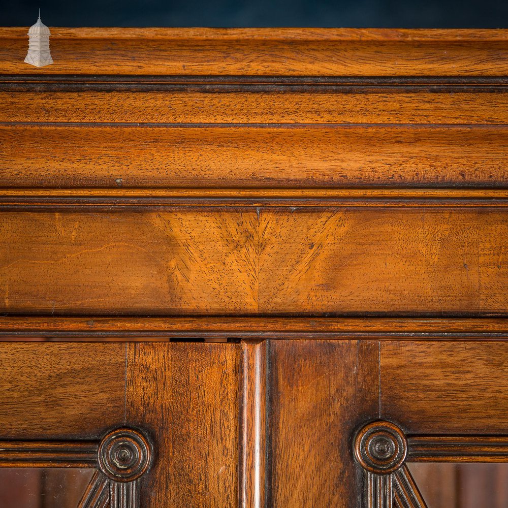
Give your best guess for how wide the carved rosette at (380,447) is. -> 3.8 centimeters
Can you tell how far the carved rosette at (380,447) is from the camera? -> 41.3 centimeters
